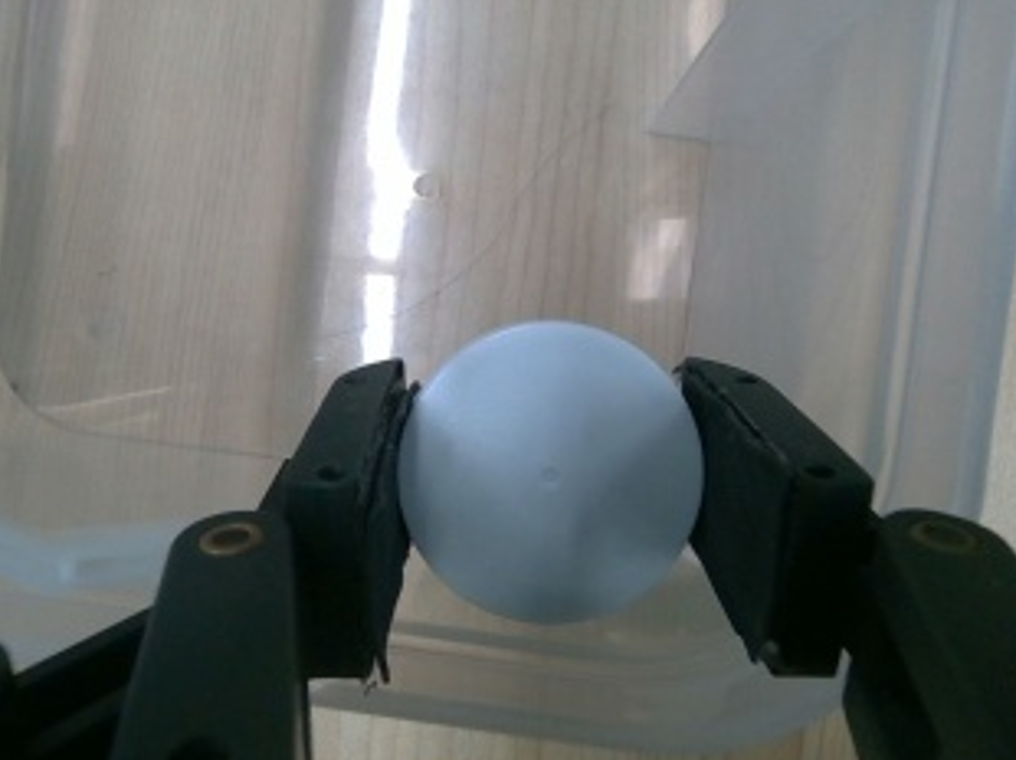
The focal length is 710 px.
The true width of the white ball is 3.7 centimetres.
The depth at the white ball is 8.4 centimetres.
